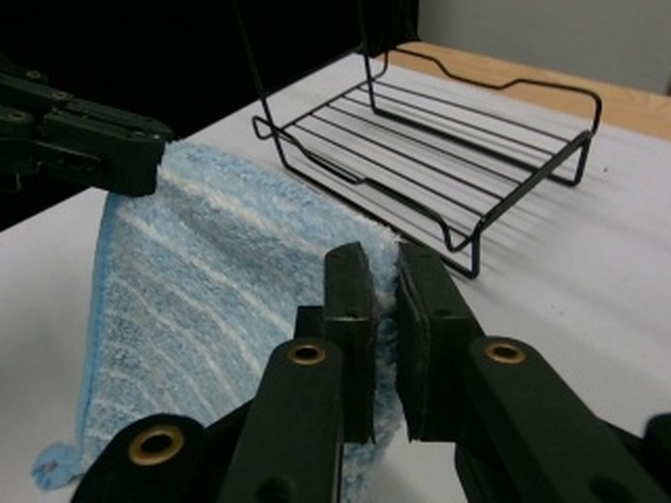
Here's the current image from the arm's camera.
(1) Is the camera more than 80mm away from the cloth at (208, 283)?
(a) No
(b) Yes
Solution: (b)
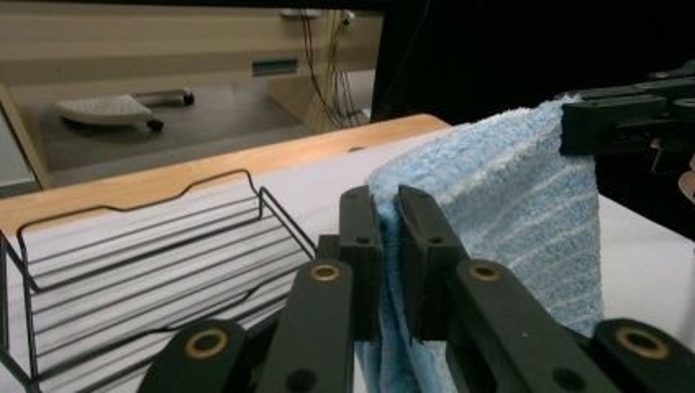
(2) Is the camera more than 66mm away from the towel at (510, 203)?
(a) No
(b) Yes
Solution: (b)
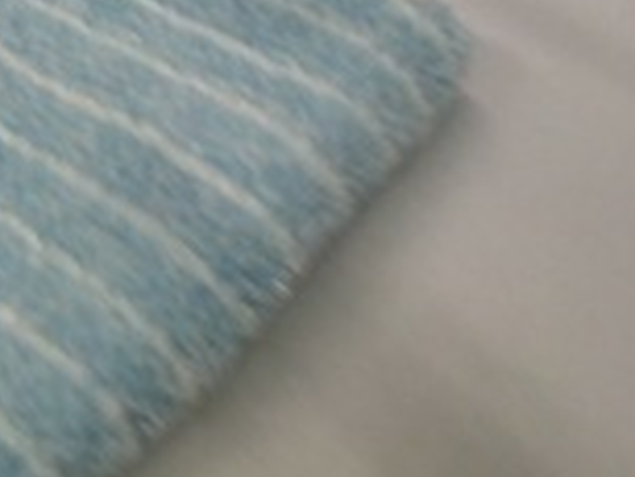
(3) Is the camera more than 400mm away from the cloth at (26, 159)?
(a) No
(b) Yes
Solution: (a)
